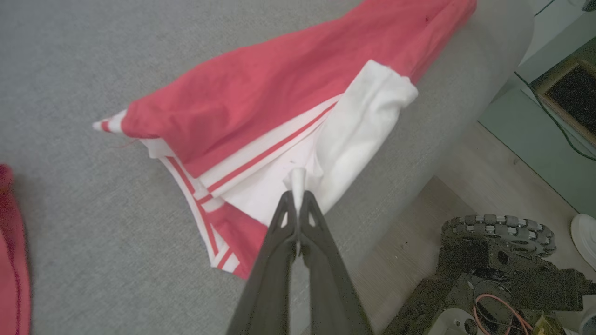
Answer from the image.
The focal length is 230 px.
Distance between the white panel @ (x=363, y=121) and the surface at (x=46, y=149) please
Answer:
about 0.216 m
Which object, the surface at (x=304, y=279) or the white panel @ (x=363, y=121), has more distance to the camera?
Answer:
the surface at (x=304, y=279)
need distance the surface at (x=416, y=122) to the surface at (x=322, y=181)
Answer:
about 0.186 m
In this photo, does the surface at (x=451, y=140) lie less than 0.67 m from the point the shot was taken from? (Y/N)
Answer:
Y
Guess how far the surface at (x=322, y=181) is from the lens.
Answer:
about 0.118 m
